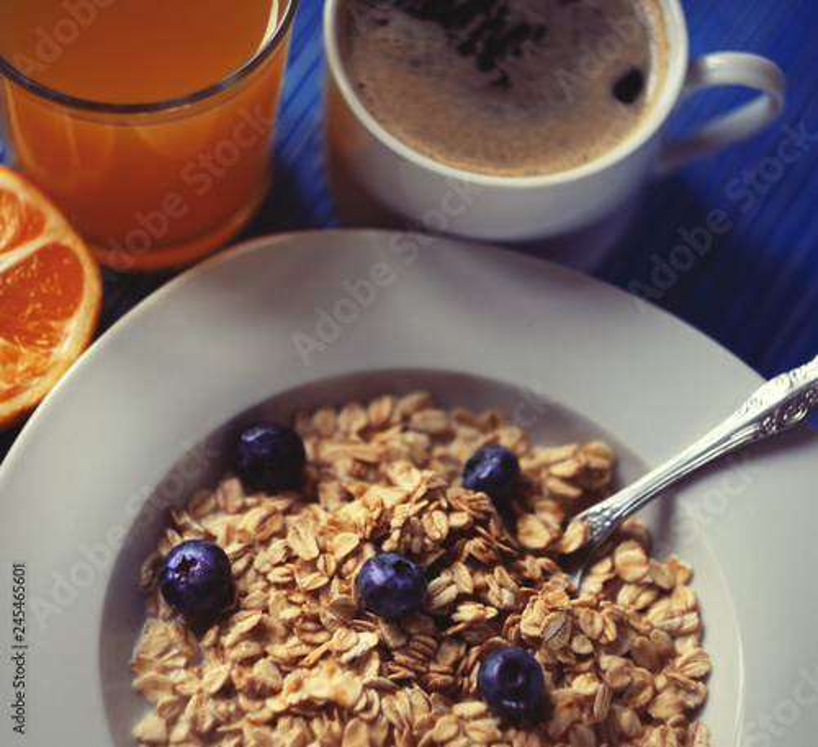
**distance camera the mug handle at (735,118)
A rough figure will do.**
39 centimetres

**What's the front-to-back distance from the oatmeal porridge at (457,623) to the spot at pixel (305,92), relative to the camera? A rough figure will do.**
7 centimetres

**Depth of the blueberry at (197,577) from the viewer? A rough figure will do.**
36 centimetres

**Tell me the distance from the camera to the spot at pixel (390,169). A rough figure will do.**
38 centimetres

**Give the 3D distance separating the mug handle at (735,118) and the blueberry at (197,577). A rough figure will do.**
16 centimetres

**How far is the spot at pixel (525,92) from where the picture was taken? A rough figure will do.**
39 centimetres

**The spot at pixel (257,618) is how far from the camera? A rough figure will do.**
37 centimetres

